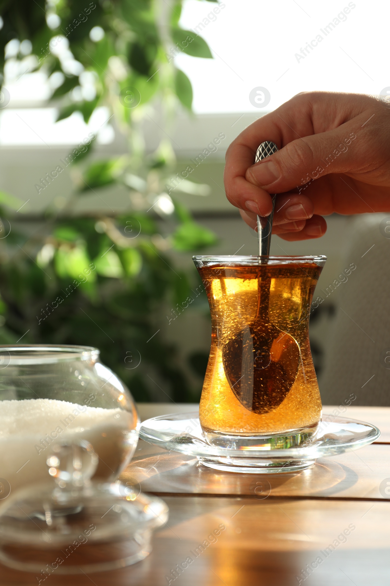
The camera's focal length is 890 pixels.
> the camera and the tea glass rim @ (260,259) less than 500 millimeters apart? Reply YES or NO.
YES
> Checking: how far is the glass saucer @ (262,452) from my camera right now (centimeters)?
38.3 centimeters
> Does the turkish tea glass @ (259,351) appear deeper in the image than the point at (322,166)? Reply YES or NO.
NO
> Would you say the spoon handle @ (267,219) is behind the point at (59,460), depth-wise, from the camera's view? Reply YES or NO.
YES
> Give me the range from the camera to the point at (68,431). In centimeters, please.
33.6 centimeters
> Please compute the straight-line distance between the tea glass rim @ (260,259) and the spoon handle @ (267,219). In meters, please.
0.066 meters
